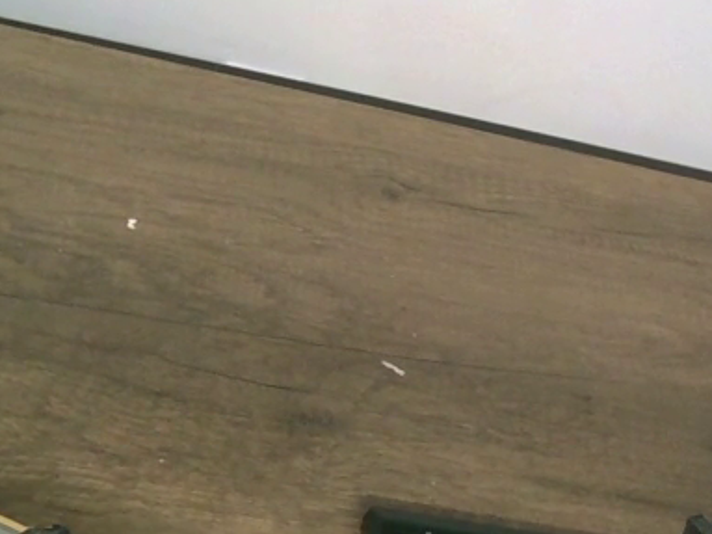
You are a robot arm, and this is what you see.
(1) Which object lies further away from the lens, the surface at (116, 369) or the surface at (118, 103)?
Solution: The surface at (118, 103)
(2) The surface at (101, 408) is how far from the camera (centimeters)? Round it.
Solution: 37 cm
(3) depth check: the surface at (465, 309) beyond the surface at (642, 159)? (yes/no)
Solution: No
